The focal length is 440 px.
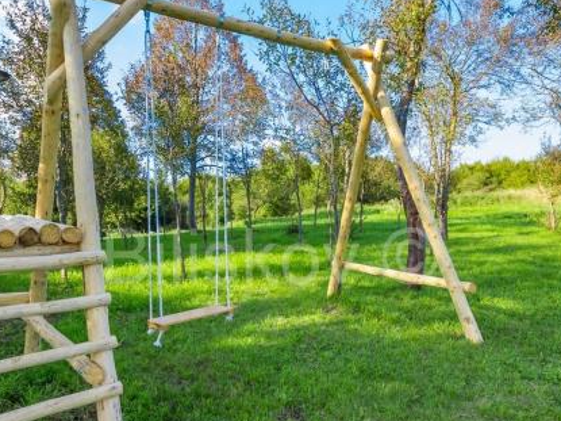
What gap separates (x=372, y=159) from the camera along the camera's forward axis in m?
21.1

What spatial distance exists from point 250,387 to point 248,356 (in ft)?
2.43

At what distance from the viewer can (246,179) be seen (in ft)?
57.8

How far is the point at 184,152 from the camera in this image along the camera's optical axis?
8.47 m

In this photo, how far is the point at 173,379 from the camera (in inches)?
159

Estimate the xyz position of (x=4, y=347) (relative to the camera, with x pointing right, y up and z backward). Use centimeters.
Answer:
(-304, -151, -457)

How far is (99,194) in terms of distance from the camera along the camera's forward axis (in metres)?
11.8

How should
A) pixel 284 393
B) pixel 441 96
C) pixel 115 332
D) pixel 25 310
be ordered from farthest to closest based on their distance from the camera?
pixel 441 96 > pixel 115 332 > pixel 284 393 > pixel 25 310

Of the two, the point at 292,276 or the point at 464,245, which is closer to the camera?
the point at 292,276

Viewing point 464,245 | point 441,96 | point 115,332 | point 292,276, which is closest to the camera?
point 115,332

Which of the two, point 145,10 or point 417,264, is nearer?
point 145,10

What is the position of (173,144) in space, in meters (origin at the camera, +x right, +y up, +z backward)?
(-2.04, 1.22, -8.37)

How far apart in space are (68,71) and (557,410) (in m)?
4.41

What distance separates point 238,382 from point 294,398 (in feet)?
1.99

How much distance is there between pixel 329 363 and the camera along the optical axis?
14.6 ft

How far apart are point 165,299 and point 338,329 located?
306 cm

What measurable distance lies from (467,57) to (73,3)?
38.1 ft

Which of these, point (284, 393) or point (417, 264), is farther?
point (417, 264)

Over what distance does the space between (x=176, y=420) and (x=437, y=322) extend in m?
3.85

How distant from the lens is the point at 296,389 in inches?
151

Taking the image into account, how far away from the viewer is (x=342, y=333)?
5381mm

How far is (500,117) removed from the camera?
48.3 ft

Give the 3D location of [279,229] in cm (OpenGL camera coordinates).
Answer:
(-11, -100, -2135)
